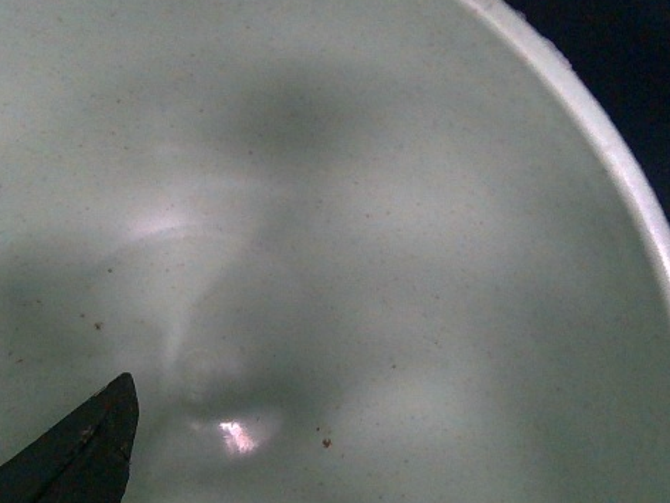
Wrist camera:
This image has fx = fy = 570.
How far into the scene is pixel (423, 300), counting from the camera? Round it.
About 4 in.
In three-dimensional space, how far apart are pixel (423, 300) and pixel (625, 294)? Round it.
Roughly 2 in.
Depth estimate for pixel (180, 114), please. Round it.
Roughly 4 in from the viewpoint.
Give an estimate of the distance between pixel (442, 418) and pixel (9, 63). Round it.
Around 4 in.
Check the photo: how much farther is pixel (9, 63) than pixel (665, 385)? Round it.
Roughly 1 in.
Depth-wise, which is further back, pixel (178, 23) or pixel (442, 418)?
pixel (442, 418)
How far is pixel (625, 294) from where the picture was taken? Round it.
3 in.
